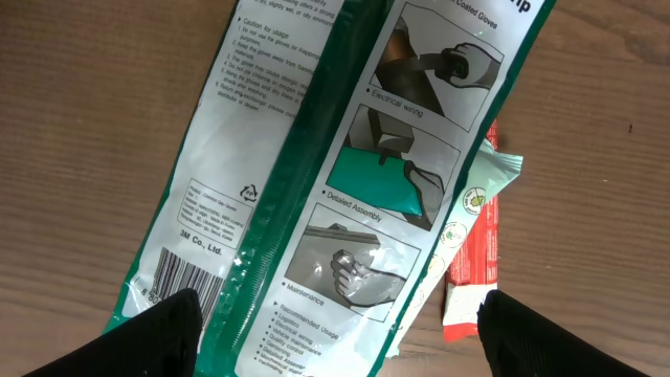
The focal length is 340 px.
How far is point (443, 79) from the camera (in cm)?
14.4
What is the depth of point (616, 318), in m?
0.204
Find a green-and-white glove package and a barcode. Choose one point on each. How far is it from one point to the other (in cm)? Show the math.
Green-and-white glove package: at (345, 189), depth ≈ 14.9 cm
Barcode: at (188, 278), depth ≈ 16.4 cm
Offset in the image plane ≈ 8.7 cm
Depth offset = 16.4 - 14.9 = 1.5 cm
Total distance = √(offset in the image plane² + depth offset²) = √(8.7² + 1.5²) = 8.8 cm
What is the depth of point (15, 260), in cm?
17.6
